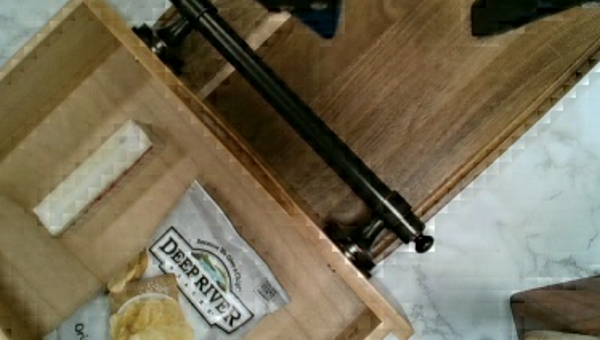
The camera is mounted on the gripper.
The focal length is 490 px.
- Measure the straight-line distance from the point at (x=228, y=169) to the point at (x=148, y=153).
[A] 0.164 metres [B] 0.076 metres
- B
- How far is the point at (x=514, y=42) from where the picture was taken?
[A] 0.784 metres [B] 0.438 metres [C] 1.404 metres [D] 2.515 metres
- B
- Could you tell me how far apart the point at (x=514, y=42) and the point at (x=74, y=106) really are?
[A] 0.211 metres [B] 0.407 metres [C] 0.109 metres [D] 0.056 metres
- B
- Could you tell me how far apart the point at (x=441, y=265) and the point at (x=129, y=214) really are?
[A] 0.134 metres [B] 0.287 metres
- B
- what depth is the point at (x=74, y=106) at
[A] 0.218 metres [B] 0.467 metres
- B
